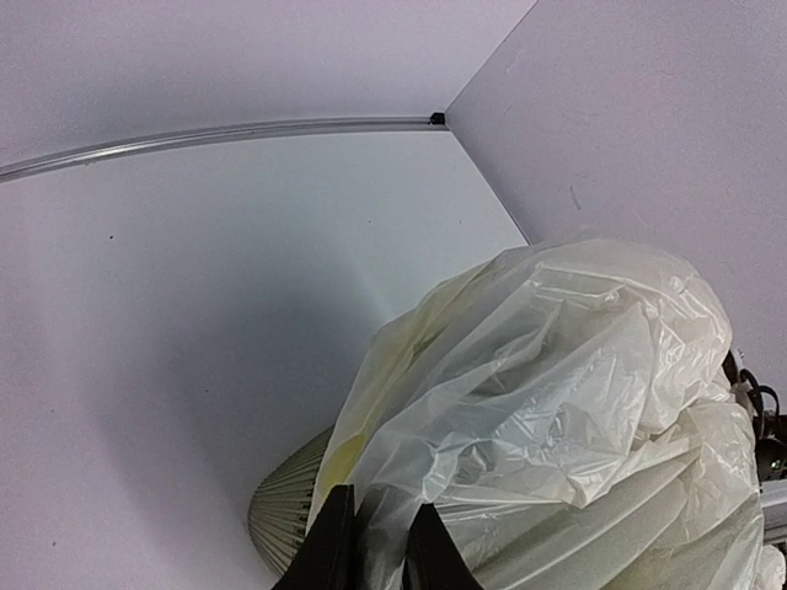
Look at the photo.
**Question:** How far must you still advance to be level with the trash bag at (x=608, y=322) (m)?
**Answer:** ~0.062 meters

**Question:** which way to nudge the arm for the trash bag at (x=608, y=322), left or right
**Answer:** right

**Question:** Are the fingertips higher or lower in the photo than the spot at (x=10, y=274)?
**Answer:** lower

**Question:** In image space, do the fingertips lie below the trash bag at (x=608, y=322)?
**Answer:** yes

